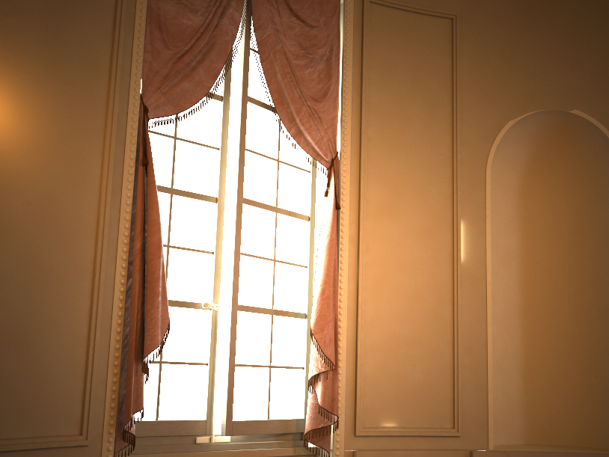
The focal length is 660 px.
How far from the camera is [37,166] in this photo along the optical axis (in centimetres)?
292

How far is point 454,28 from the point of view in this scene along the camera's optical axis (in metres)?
4.59

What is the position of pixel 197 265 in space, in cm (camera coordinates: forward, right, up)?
(374, -60, -21)

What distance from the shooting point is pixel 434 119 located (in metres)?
4.43

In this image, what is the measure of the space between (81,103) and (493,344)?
2992 millimetres

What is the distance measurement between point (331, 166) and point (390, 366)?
128 centimetres

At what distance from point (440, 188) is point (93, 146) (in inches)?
87.0

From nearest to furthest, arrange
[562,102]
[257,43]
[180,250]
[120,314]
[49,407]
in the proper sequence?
[49,407] → [120,314] → [180,250] → [257,43] → [562,102]

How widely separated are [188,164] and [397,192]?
1.33 m

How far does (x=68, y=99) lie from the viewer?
3.09 meters

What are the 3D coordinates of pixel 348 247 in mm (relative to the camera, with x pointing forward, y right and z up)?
(4041, 267, -115)

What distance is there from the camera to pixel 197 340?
3654 millimetres

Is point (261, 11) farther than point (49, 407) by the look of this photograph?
Yes

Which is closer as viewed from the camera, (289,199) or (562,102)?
(289,199)

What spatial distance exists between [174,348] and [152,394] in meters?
0.27

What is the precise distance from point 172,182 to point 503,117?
2.28 metres

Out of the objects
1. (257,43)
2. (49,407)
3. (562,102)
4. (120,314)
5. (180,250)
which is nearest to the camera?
(49,407)

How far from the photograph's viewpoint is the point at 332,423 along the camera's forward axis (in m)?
3.74

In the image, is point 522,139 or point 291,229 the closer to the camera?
point 291,229

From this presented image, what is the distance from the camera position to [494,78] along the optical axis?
4571mm

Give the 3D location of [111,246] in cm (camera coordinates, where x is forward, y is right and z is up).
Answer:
(317, -92, -9)

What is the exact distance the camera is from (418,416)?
156 inches

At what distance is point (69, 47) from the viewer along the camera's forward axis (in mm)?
3134
